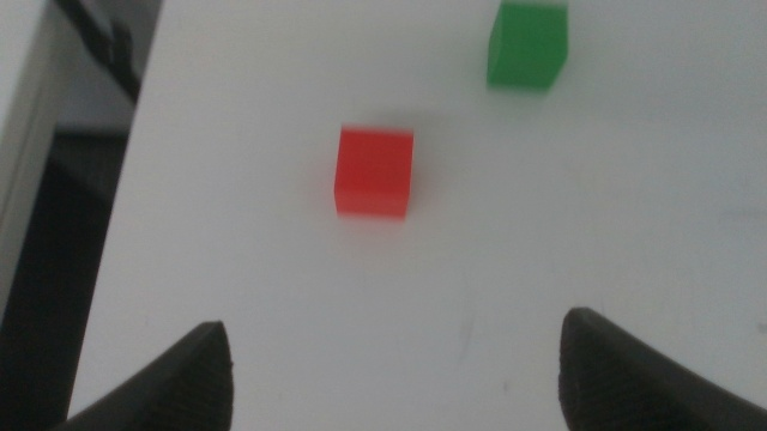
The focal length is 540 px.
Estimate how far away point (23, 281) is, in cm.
39.4
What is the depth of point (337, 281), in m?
0.381
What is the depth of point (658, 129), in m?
0.418
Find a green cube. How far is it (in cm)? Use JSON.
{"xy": [529, 47], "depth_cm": 38.4}
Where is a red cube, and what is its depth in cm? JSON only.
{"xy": [374, 172], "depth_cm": 35.0}
